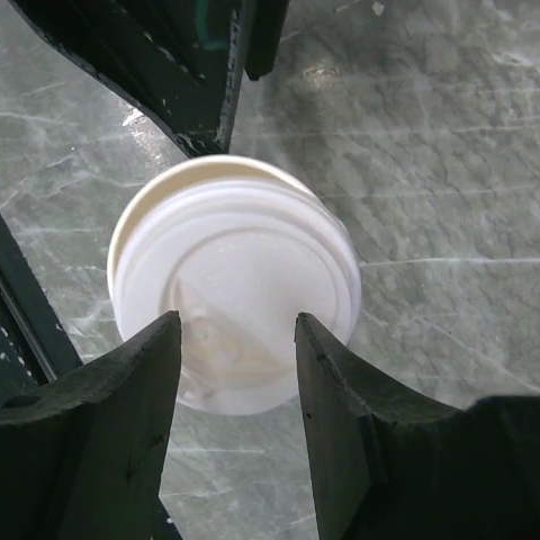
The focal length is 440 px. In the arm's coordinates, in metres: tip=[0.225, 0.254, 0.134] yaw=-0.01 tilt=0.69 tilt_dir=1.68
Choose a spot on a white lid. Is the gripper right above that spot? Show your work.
White lid: pixel (237, 253)
Spot straight below the gripper: (237, 320)
Error right in the picture ≈ 0.001 m
Error up in the picture ≈ 0.023 m
Picture right, in the arm's axes = (cos(yaw), sin(yaw)) = (cos(-0.01), sin(-0.01)) = (1.000, -0.010)
Picture up, in the arm's axes = (-sin(yaw), cos(yaw)) = (0.010, 1.000)
Move = error right × picture right + error up × picture up = 0.001 × (1.000, -0.010) + 0.023 × (0.010, 1.000) = (0.001, 0.023) m
Target = tip + move = (0.225, 0.254) + (0.001, 0.023) = (0.226, 0.277) m
Length of the move = √(0.001² + 0.023²) = 0.023 m
Lined up (within 0.02 m)? 0.023 ≥ 0.02, so no
